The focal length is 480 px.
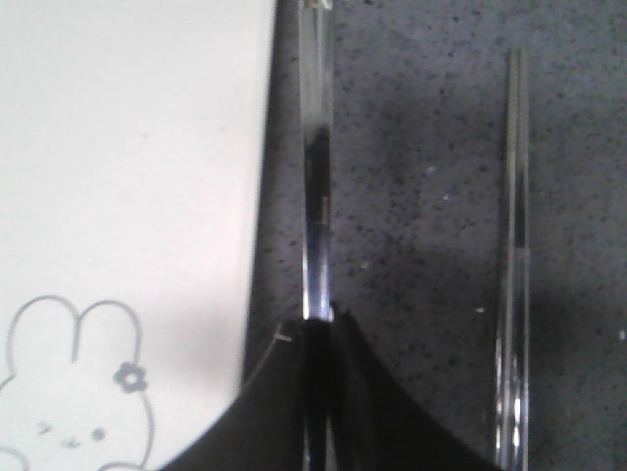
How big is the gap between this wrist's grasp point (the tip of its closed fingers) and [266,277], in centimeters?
6.5

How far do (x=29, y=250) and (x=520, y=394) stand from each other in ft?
0.607

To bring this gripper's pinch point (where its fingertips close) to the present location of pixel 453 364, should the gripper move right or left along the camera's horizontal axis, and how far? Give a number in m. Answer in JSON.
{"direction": "right", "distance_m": 0.049}

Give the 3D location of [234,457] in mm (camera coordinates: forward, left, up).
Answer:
(64, 10, -31)

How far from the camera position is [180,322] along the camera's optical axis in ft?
0.573

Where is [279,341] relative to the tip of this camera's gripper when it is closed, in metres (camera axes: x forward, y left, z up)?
(-0.015, 0.009, 0.007)

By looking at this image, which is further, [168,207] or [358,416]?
[168,207]

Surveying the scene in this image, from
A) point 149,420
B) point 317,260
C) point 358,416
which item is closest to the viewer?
point 358,416

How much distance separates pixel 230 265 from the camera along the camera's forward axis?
0.577 ft

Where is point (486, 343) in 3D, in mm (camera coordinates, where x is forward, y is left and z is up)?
(177, -64, -44)

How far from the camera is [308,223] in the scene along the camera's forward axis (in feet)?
0.363

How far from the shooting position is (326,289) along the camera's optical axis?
110 millimetres

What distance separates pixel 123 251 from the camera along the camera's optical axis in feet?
0.579

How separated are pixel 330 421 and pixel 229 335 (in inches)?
3.51

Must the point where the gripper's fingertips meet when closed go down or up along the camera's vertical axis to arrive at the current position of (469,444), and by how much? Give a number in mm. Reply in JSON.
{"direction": "down", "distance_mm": 47}

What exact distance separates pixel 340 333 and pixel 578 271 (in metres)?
0.119

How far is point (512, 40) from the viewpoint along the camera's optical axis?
18.4 centimetres

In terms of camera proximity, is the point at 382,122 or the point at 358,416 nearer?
the point at 358,416

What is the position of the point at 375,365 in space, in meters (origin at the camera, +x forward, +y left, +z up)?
(0.091, -0.012, -0.026)

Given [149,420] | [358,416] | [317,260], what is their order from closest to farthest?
[358,416], [317,260], [149,420]

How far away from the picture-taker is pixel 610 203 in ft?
0.591

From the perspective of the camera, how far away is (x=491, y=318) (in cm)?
17.7

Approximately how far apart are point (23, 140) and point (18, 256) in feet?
0.139

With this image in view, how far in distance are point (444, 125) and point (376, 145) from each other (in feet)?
0.087

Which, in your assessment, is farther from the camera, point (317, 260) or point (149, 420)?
point (149, 420)

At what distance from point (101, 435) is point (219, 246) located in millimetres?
78

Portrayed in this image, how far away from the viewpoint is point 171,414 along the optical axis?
17.2 centimetres
